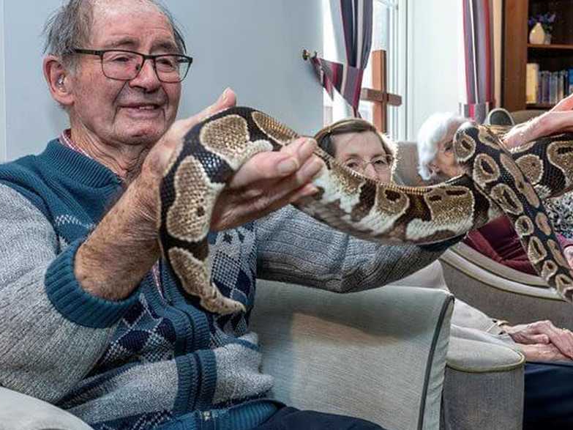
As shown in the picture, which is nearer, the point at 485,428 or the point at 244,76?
the point at 485,428

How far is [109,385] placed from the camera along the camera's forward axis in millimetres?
1383

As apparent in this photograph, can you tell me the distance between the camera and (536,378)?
1.94 m

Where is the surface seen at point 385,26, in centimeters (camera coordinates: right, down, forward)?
(68, -129, 548)

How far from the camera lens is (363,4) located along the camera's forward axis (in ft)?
13.5

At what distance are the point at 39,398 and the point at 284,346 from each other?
2.19 ft

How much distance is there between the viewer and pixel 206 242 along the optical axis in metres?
0.97

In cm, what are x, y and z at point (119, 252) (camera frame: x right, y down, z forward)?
(-23, 5, 112)

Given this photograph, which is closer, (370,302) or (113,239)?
(113,239)

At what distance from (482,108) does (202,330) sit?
4541 mm

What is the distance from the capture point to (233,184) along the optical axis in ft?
3.32

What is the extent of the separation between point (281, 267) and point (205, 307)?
77 cm

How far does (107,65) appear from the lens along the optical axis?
5.22 feet

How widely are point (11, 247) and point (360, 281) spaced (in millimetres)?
694

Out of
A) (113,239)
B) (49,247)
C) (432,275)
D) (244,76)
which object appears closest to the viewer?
(113,239)

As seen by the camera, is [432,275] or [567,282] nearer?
[567,282]

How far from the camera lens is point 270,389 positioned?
5.40 ft

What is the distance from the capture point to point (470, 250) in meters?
2.70

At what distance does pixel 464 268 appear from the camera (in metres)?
2.64

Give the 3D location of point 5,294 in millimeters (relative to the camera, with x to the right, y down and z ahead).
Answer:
(-405, 115, 1183)

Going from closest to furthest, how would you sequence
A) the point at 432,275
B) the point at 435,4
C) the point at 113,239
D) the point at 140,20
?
the point at 113,239 < the point at 140,20 < the point at 432,275 < the point at 435,4

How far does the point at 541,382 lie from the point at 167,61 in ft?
3.80

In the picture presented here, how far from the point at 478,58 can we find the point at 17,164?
4.58m
